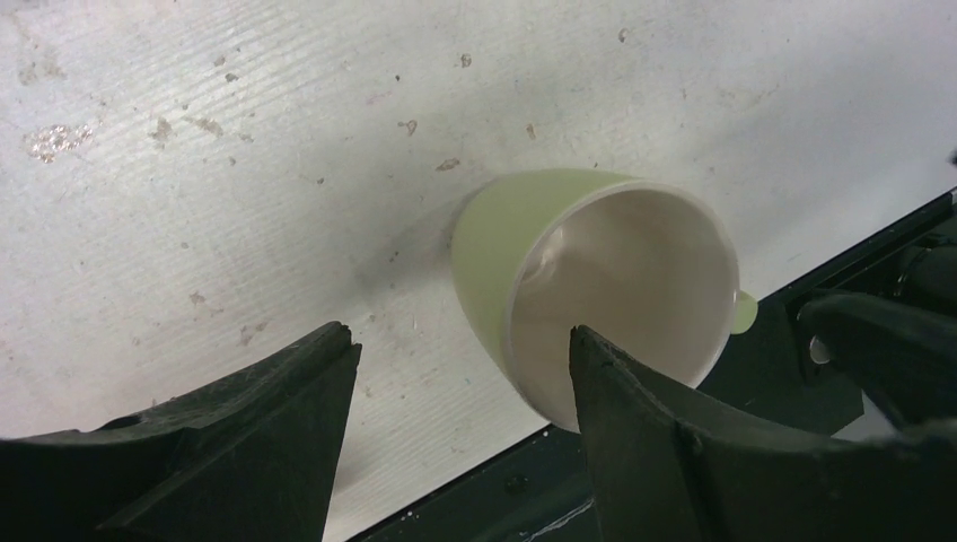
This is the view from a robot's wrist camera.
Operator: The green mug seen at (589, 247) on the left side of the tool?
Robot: no
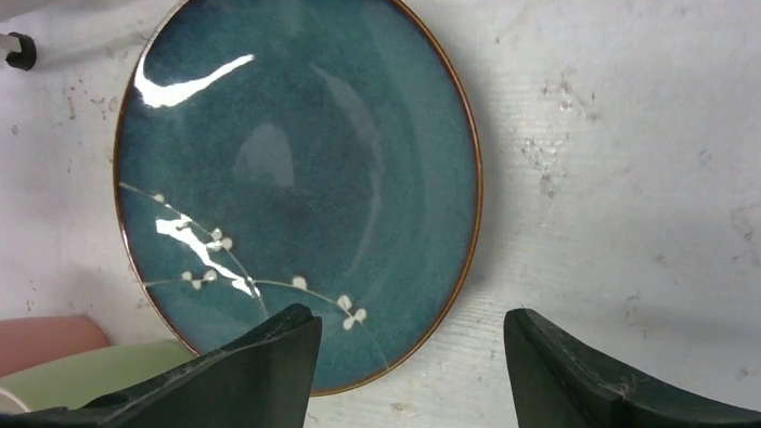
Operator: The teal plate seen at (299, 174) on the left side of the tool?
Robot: yes
